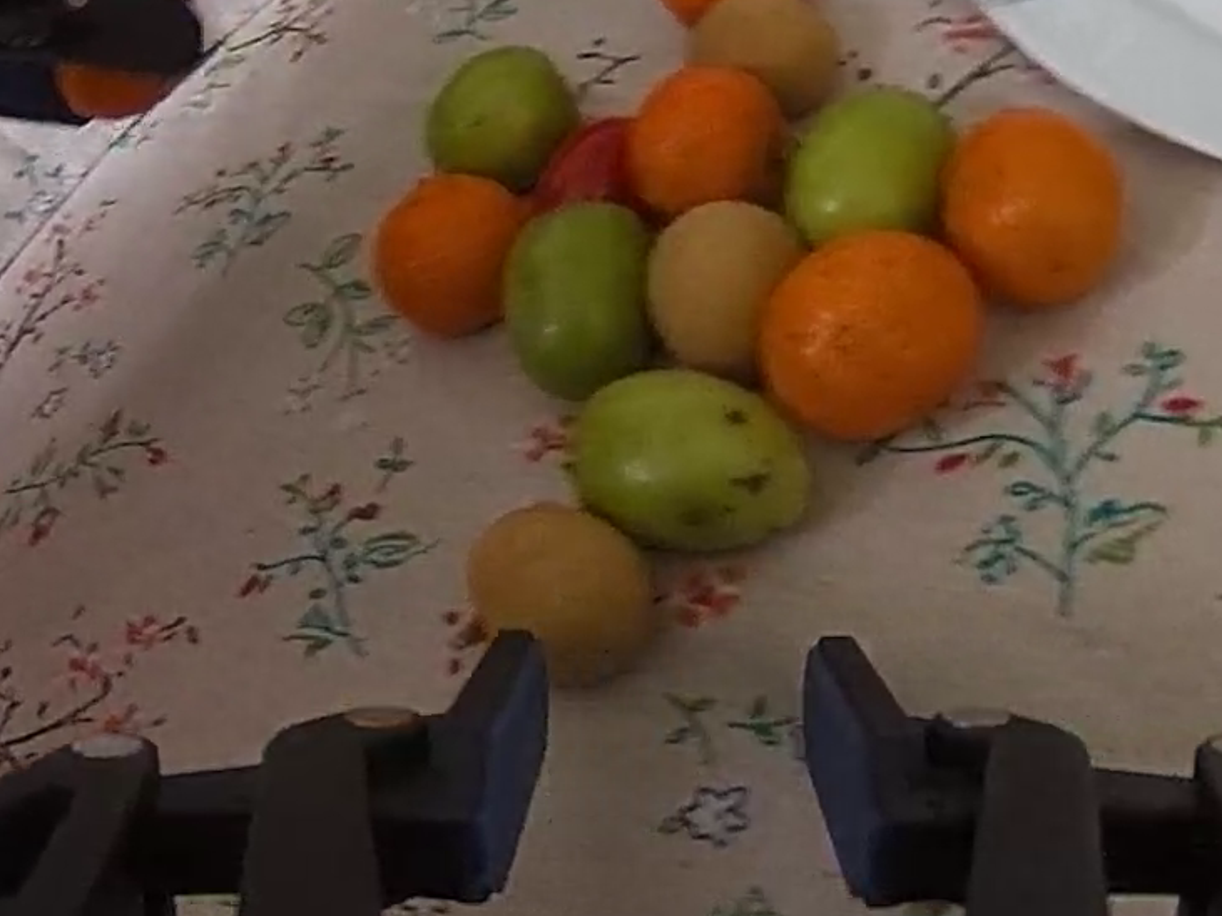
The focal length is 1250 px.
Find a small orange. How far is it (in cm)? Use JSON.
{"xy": [875, 321], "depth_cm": 17.8}
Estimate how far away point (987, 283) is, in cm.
19.4
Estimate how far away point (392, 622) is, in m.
0.211
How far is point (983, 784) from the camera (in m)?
0.094
